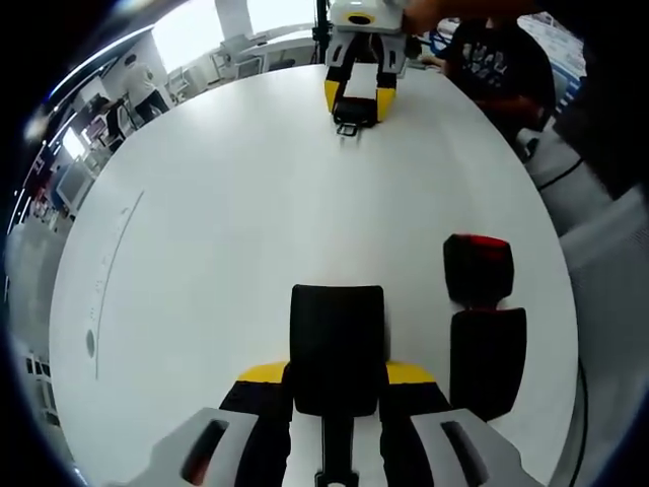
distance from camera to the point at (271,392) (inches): 2.9
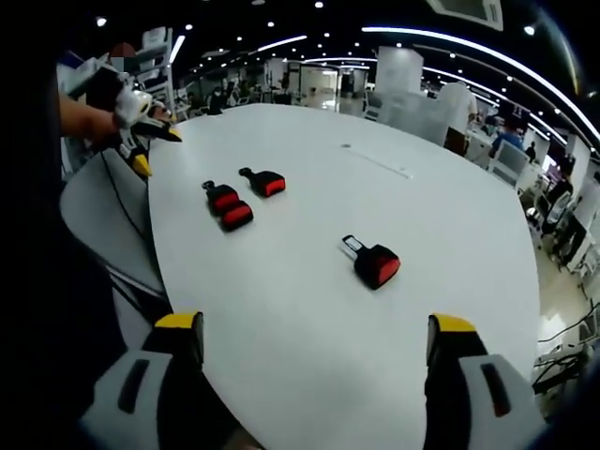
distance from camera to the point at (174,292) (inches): 8.5
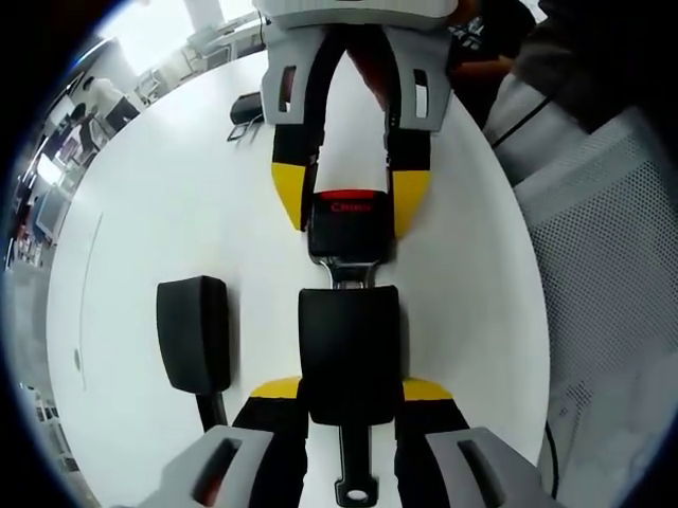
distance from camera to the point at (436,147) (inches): 6.7
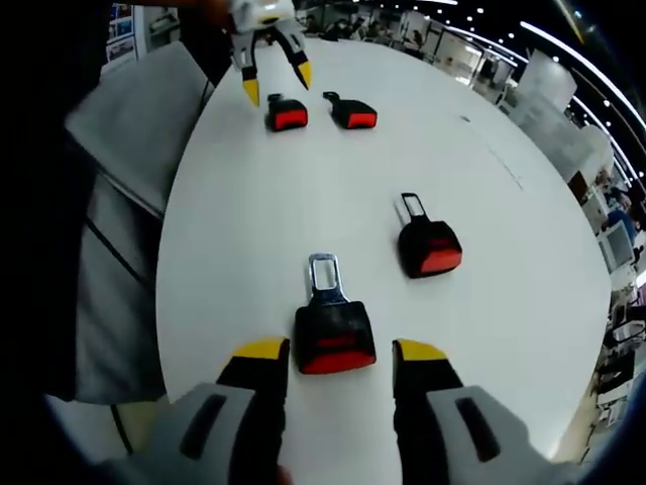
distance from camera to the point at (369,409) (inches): 4.8
